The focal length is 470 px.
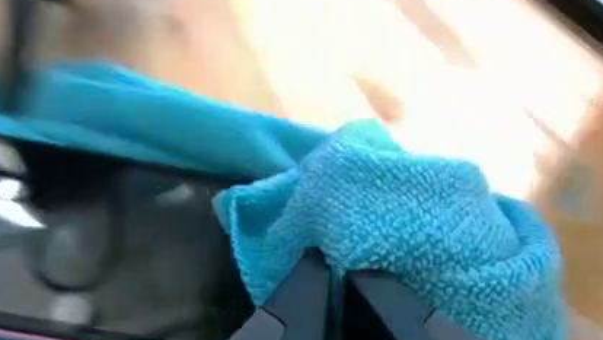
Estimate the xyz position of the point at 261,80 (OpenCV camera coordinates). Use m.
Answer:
(-0.021, -0.046, 0.250)

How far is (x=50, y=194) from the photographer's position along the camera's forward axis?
182 millimetres

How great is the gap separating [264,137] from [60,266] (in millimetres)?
93

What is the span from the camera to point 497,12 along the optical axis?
346mm

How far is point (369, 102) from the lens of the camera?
0.825 feet

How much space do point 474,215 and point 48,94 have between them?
7.46 inches

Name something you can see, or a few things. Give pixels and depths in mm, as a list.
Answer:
- cloth (395, 229): 93 mm

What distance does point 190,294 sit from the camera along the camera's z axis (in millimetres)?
162

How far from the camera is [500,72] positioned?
293 mm

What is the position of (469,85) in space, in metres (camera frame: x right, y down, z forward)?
(0.098, -0.049, 0.278)

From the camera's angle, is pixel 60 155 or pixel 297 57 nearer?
pixel 60 155

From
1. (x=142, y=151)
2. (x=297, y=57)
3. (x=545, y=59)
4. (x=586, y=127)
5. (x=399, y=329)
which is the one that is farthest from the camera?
(x=545, y=59)

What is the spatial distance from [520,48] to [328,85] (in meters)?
0.148

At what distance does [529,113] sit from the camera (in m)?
0.267

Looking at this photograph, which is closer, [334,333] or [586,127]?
[334,333]

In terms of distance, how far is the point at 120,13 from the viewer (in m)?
0.274

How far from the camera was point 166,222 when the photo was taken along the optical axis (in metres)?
0.181

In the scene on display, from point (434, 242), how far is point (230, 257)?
100 millimetres
